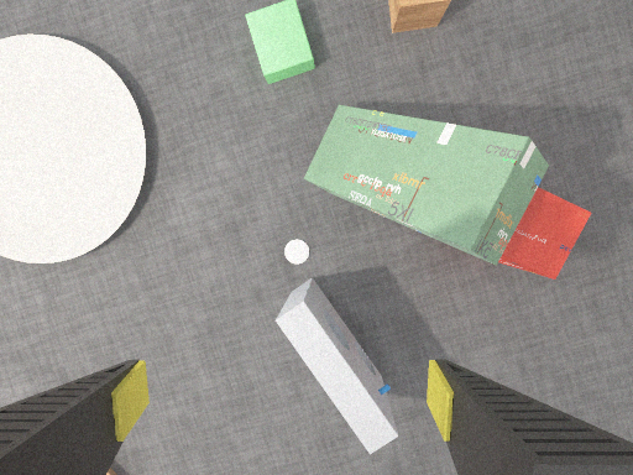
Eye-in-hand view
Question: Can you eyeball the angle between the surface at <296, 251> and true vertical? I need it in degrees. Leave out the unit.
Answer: 90

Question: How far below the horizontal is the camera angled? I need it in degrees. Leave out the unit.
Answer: 86

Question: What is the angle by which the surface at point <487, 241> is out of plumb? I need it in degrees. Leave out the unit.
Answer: 46

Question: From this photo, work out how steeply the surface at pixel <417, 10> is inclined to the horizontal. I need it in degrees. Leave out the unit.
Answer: 89

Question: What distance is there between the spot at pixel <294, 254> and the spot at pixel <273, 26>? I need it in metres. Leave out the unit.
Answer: 0.214

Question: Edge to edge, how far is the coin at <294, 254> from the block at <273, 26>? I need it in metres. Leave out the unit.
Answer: 0.156

